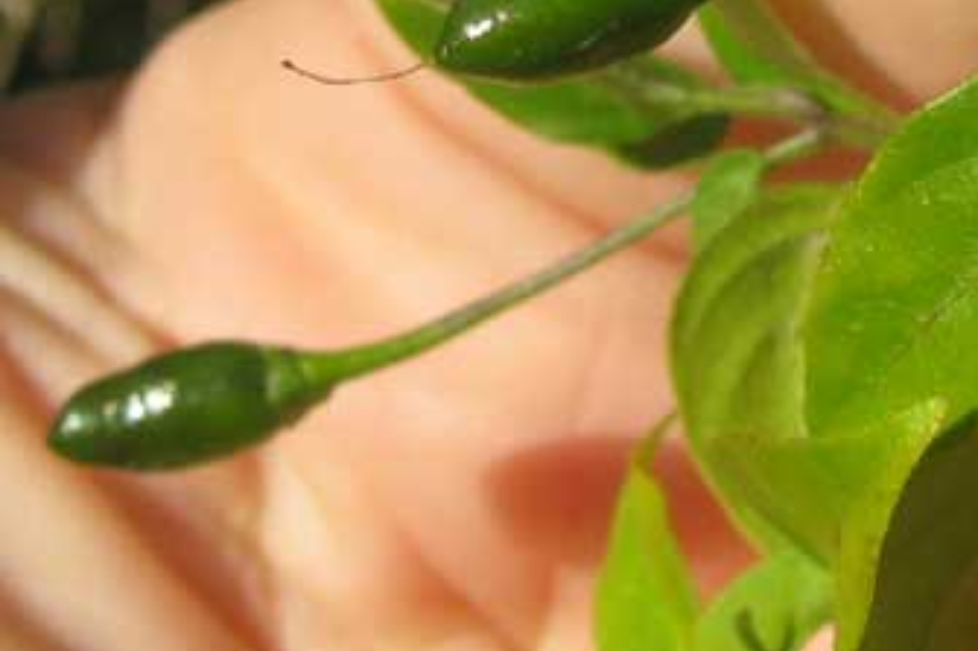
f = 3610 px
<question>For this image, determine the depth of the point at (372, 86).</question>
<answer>About 23.5cm.</answer>
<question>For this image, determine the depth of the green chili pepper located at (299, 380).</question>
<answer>About 18.7cm.</answer>
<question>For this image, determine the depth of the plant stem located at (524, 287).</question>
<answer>About 18.3cm.</answer>
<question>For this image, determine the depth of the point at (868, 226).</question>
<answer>About 15.6cm.</answer>
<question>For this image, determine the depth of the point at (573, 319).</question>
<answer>About 22.9cm.</answer>
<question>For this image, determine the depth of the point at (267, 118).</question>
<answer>About 23.8cm.</answer>
